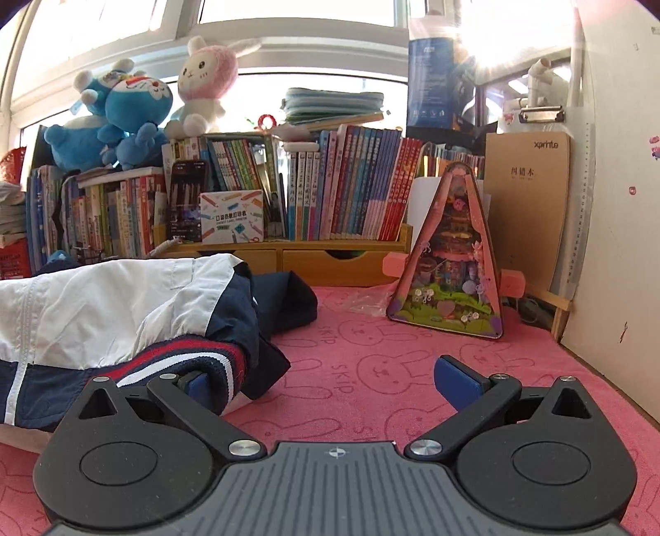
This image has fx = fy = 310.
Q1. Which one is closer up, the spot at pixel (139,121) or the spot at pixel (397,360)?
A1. The spot at pixel (397,360).

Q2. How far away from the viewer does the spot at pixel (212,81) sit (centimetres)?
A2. 50.3 centimetres.

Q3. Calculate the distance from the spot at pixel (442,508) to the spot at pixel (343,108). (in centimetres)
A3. 65.9 centimetres.

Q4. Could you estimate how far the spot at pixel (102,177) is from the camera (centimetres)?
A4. 47.4 centimetres.

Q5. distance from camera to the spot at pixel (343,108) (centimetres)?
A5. 56.4 centimetres.

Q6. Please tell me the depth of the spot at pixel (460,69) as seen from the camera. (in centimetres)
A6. 46.9 centimetres.

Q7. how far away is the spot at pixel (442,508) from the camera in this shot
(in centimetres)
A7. 3.9 centimetres.

